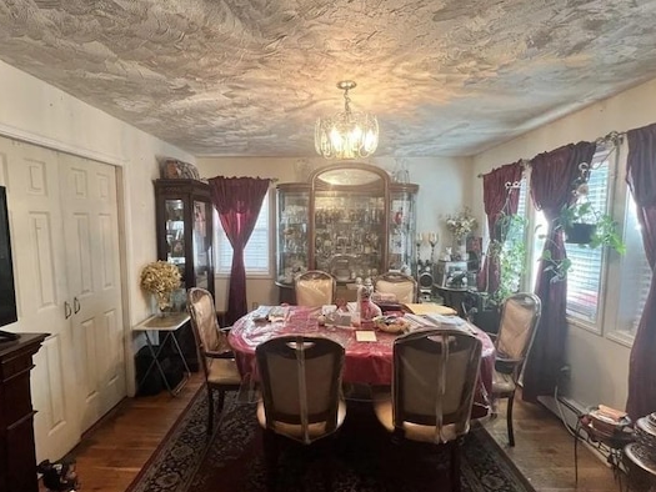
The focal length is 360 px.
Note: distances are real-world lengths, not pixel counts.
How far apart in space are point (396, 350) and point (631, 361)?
4.83 ft

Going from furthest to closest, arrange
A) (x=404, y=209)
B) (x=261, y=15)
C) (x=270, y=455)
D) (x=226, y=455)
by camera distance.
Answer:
(x=404, y=209) > (x=226, y=455) > (x=270, y=455) > (x=261, y=15)

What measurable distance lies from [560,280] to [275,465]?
248cm

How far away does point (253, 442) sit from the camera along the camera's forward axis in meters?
2.54

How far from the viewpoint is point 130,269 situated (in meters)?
3.10

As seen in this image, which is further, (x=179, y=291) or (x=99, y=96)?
(x=179, y=291)

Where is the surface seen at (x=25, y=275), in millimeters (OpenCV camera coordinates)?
(-1794, 175, 2080)

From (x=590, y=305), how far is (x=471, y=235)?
196 cm

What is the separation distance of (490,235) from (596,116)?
66.2 inches

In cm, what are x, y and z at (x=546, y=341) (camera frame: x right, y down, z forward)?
(176, 77, 297)

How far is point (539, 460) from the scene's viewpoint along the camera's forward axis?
2397 mm

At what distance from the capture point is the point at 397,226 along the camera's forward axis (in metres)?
4.72

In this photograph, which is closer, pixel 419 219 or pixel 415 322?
pixel 415 322

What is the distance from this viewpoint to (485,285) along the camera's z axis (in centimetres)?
407

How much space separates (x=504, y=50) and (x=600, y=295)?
1856 millimetres

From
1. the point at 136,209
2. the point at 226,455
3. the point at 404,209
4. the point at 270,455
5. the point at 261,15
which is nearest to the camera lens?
the point at 261,15

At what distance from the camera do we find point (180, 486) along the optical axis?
2.08 meters

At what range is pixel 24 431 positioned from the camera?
154 centimetres

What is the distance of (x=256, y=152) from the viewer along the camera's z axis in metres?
4.53

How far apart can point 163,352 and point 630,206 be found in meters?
3.98

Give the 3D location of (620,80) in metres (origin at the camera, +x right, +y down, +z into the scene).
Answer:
(1.78, -1.01, 2.28)

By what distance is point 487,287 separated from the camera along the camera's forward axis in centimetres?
396

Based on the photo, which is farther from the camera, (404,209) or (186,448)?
(404,209)
